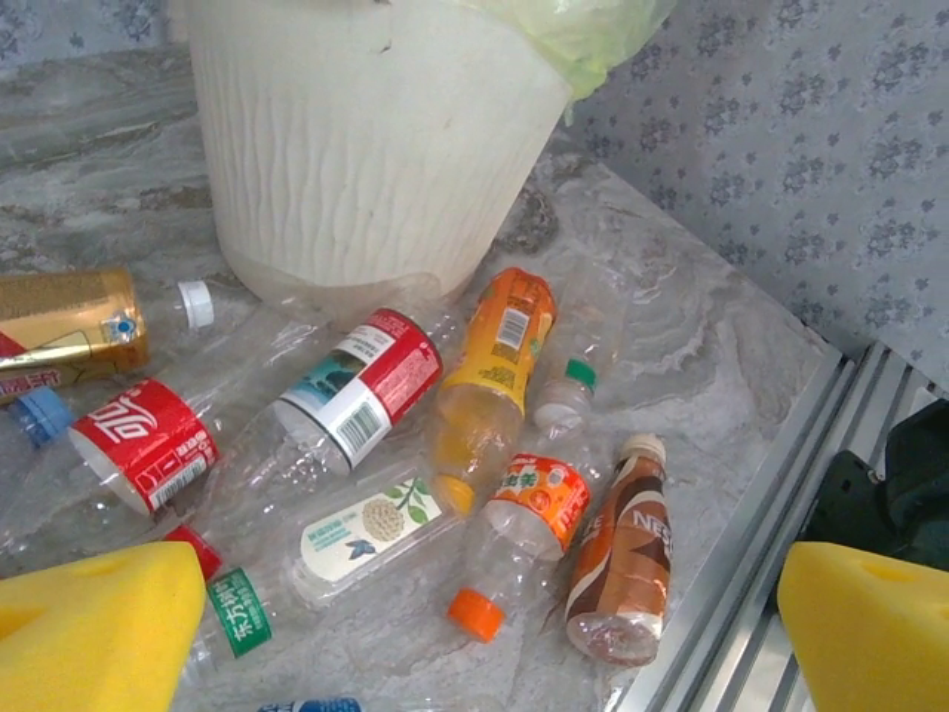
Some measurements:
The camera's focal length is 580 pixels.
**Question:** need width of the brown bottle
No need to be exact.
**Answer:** 2 inches

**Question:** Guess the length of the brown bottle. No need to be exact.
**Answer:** 6 inches

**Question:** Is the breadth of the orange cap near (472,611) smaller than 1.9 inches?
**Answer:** yes

